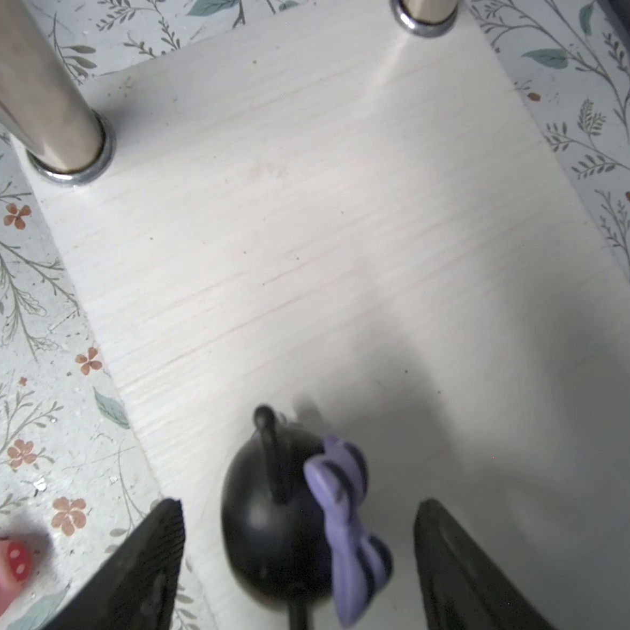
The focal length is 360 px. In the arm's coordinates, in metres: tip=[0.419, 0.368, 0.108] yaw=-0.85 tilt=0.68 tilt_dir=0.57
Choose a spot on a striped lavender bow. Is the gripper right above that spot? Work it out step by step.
Striped lavender bow: at (349, 539)
Where the gripper would land: (297, 519)
Gap right in the picture ≈ 0.007 m
Gap up in the picture ≈ 0.003 m
Picture right, in the arm's axes = (cos(yaw), sin(yaw)) = (cos(-0.85), sin(-0.85)) = (0.660, -0.751)
Picture up, in the arm's axes = (-sin(yaw), cos(yaw)) = (0.751, 0.660)
Move = gap right · picture right + gap up · picture up = 0.007 · (0.660, -0.751) + 0.003 · (0.751, 0.660) = (0.007, -0.003) m
Goal = tip + move = (0.419, 0.368) + (0.007, -0.003) = (0.426, 0.365) m
Distance to move = √(0.007² + (-0.003)²) = 0.008 m
Lined up (within 0.02 m)? 0.008 < 0.02, so yes
